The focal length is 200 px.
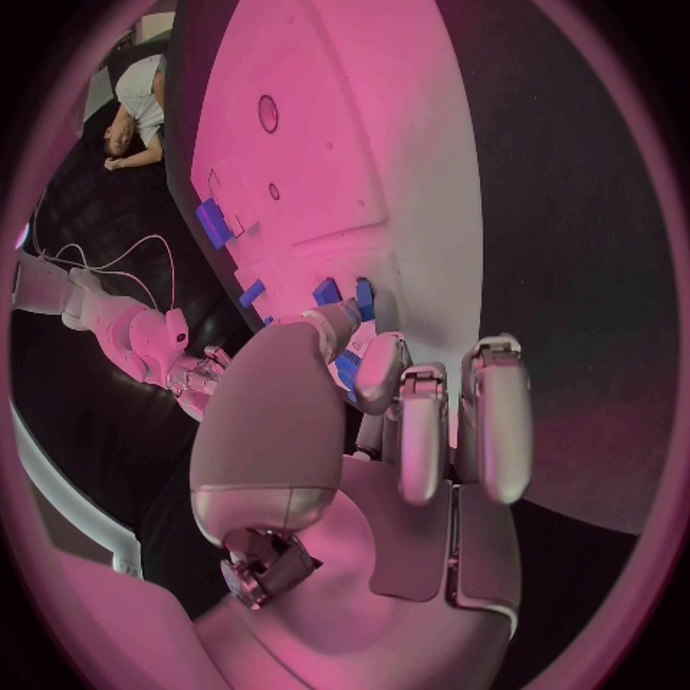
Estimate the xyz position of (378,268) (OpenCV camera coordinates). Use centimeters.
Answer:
(2.2, -4.5, 13.6)

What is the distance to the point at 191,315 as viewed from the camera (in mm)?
737

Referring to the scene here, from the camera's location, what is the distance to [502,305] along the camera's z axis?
9.8 cm

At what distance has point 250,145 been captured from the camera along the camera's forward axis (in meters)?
0.122

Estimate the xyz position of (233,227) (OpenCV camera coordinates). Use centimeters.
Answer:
(-13.6, -11.3, 19.3)

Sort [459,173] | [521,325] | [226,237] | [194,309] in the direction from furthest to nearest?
[194,309]
[226,237]
[521,325]
[459,173]

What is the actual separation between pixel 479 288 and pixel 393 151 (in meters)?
0.081

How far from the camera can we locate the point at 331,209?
0.122m

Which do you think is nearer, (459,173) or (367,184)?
(459,173)

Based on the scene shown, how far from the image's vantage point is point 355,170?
0.315 ft

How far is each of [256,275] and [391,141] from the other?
0.259 metres

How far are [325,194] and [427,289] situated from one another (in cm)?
8.7

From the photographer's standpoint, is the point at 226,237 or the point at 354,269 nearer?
the point at 354,269

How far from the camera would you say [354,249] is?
13.8 cm

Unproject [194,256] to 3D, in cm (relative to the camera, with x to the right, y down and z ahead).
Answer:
(-69.3, -32.6, 68.7)

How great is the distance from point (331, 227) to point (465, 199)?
0.297 feet

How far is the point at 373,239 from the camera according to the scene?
0.411 feet

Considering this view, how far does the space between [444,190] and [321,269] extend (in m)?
0.121

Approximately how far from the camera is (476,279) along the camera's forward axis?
0.330 ft

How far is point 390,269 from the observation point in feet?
0.433

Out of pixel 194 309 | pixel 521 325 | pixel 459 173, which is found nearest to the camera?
pixel 459 173

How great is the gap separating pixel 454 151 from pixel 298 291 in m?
0.197

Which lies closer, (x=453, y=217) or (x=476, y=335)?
(x=453, y=217)
